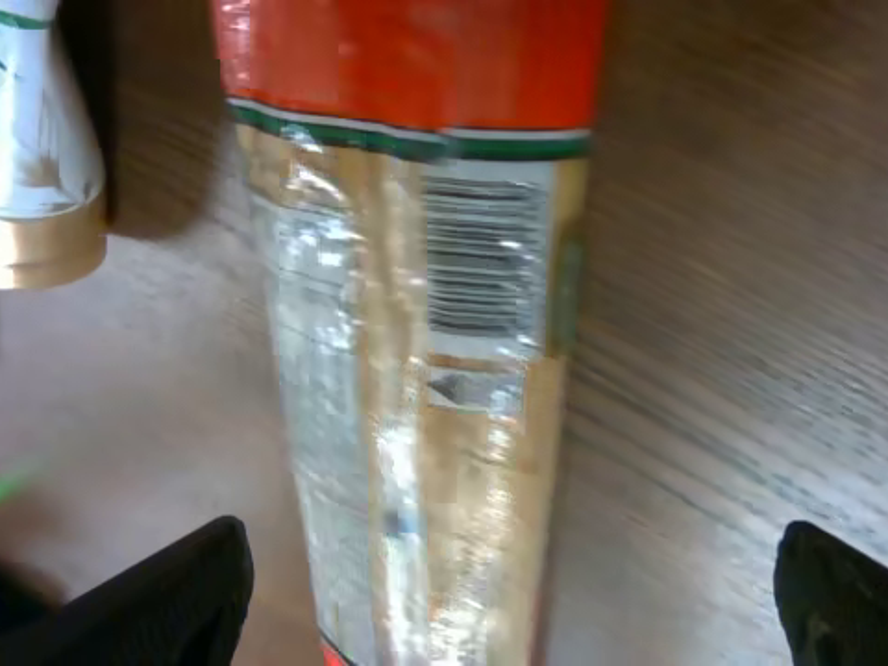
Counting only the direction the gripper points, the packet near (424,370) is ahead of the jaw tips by 5.3 cm.
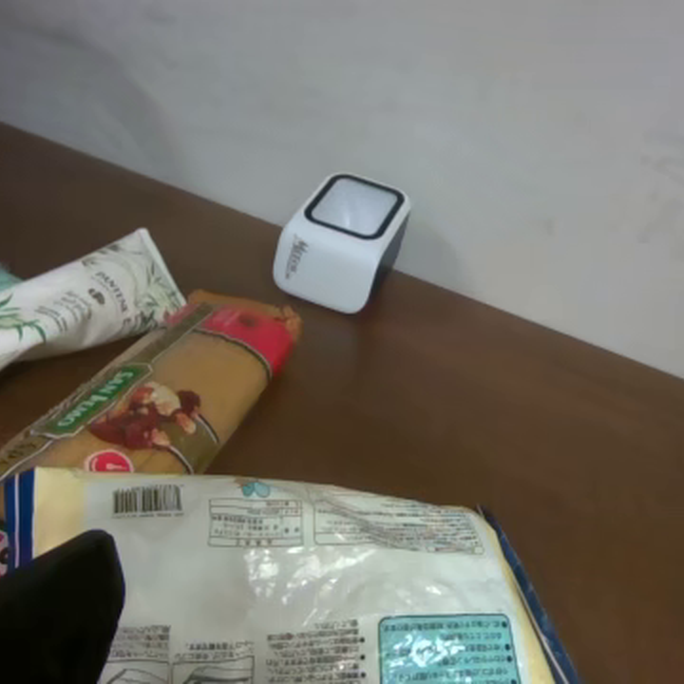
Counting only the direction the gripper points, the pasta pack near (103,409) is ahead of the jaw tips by 19.8 cm.
